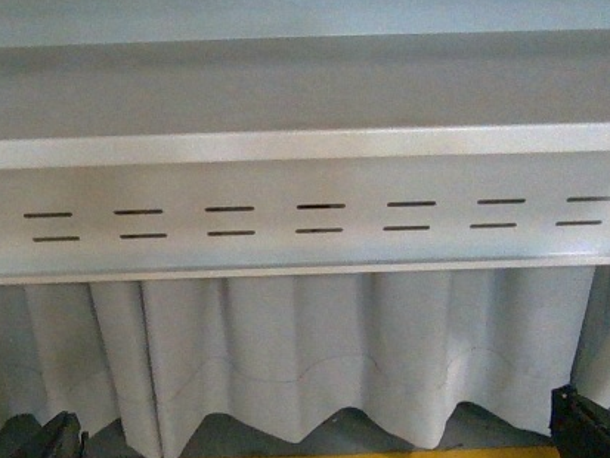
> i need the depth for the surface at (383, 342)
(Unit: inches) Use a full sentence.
The z-distance from the camera to the surface at (383, 342) is 29.4 in.
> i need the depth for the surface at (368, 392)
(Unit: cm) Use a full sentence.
The surface at (368, 392) has a depth from the camera of 74.4 cm.
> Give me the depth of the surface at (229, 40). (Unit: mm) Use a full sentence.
The surface at (229, 40) has a depth from the camera of 547 mm.
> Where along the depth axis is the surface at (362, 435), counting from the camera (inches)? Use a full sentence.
The distance between the lens and the surface at (362, 435) is 31.9 in.
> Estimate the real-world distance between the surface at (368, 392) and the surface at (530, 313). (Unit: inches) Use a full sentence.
The surface at (530, 313) lies at a distance from the surface at (368, 392) of about 8.5 in.
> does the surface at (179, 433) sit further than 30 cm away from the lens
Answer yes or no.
Yes.
